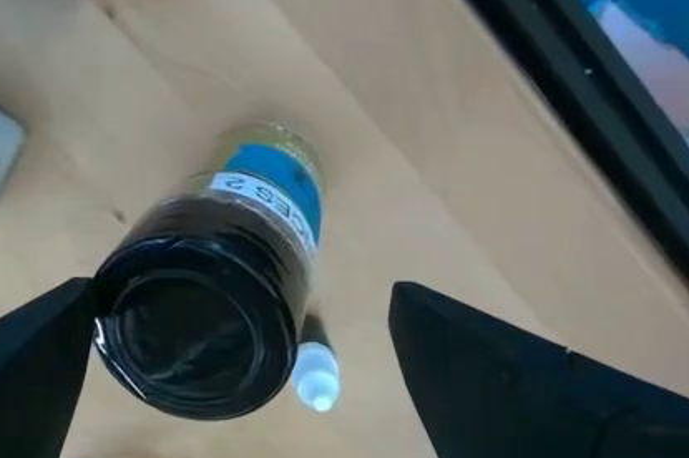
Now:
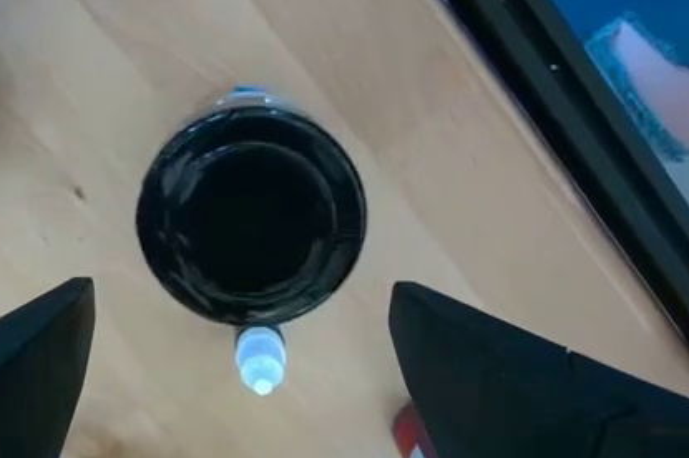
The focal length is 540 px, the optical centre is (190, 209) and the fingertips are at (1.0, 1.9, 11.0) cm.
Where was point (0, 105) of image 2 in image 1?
[37, 131]
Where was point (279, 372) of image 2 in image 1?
[335, 386]
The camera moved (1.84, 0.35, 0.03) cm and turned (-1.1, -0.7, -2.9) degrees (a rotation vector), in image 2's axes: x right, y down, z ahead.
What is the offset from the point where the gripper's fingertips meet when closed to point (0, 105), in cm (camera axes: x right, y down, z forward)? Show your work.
In image 1: (37, 131)
Lens distortion: small
With the camera's turn undone = (37, 131) rotated by (1.1, 0.7, 2.9) degrees = (48, 113)
Disparity in x = 48 - 0 = 48 px
Pixels from centre = 48 - 190 = -142 px
Depth = (focal length × move right - pixels from centre × move ahead) / disparity = (540 × 1.84 - (-142) × 0.03) / 48 = (993.6 - (-4.26)) / 48 = 997.86 / 48 = 20.8 cm
Right of the camera = (x - centre x) × depth / focal length = (0 - 190) × 20.8 / 540 = -7.3 cm
Down from the camera = (y - centre y) × depth / focal length = (105 - 209) × 20.8 / 540 = -4.0 cm
From the fingertips = (right, down, depth) - fingertips = (-7.3, -4.0, 20.8) - (1.0, 1.9, 11.0) = (-8.3, -5.9, 9.8) cm
Would the fingertips close on that exact spot? no
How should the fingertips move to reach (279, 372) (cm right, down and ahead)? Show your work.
In image 1: (335, 386)
Lens distortion: small
With the camera's turn undone = (335, 386) rotated by (1.1, 0.7, 2.9) degrees = (332, 382)
Disparity in x = 332 - 279 = 53 px
Pixels from centre = 332 - 190 = 142 px
Depth = (focal length × move right - pixels from centre × move ahead) / disparity = (540 × 1.84 - 142 × 0.03) / 53 = (993.6 - 4.26) / 53 = 989.34 / 53 = 18.7 cm
Right of the camera = (x - centre x) × depth / focal length = (279 - 190) × 18.7 / 540 = 3.1 cm
Down from the camera = (y - centre y) × depth / focal length = (372 - 209) × 18.7 / 540 = 5.6 cm
From the fingertips = (right, down, depth) - fingertips = (3.1, 5.6, 18.7) - (1.0, 1.9, 11.0) = (2.1, 3.7, 7.7) cm
Would the fingertips close on that exact spot? no
